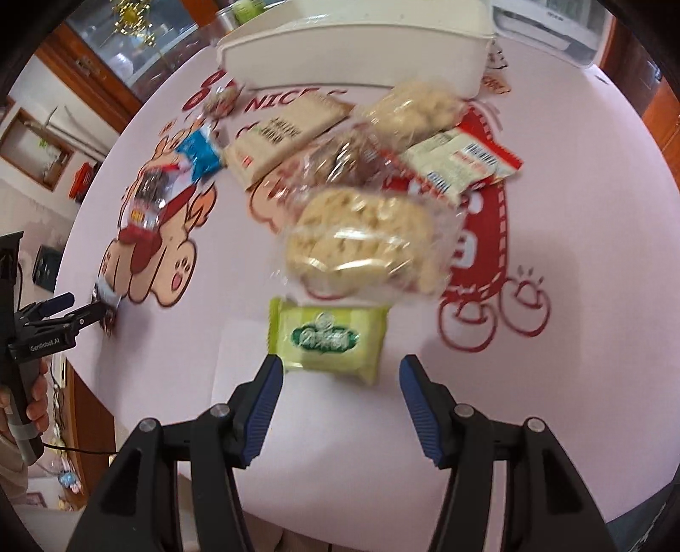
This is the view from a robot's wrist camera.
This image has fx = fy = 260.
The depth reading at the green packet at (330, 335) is 14.1 cm.
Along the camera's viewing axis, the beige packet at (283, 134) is 19.3 cm out.
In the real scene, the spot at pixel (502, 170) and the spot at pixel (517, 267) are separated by 6.9 cm, point to point.
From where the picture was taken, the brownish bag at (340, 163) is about 15.6 cm away.
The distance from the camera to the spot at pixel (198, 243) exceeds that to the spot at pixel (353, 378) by 5.0 cm.
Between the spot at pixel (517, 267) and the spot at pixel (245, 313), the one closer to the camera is the spot at pixel (517, 267).
